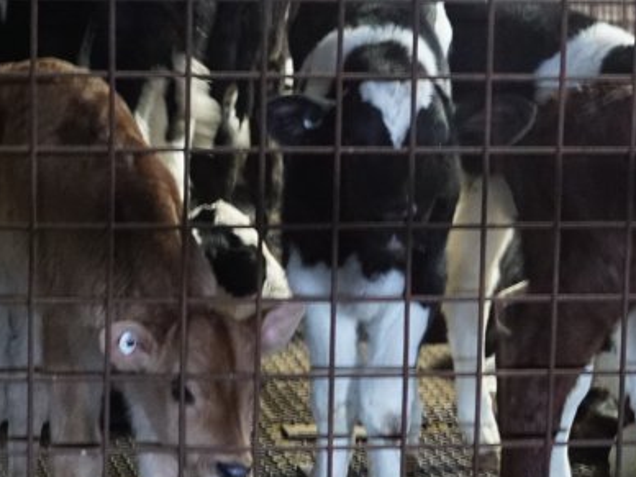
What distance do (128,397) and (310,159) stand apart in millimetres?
848

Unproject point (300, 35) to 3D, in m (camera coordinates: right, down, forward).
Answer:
(-0.06, -0.66, 6.52)

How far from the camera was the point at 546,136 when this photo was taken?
560 cm

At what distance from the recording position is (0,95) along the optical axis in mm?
5688

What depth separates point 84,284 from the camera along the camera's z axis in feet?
17.0

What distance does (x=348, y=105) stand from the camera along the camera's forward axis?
5.44m

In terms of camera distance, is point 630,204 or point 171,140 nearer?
point 630,204

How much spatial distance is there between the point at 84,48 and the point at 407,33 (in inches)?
78.5

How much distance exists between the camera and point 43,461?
21.2ft

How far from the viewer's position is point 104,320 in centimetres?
500

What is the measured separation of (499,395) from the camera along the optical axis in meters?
5.53

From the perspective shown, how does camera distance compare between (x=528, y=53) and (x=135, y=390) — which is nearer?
(x=135, y=390)

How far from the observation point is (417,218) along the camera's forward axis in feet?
18.4

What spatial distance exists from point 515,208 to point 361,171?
645 millimetres

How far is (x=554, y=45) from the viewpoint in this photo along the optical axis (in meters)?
6.77

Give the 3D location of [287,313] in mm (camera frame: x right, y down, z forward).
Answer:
(-74, 186, 4970)

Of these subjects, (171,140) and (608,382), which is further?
(171,140)

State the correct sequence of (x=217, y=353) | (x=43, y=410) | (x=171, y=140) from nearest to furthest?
1. (x=217, y=353)
2. (x=43, y=410)
3. (x=171, y=140)

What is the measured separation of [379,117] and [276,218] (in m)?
3.69

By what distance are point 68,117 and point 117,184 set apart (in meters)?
0.33

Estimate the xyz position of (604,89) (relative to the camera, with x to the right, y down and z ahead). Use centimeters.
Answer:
(77, -40, 540)

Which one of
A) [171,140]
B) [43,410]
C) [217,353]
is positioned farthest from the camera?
[171,140]

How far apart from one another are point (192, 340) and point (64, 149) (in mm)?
919
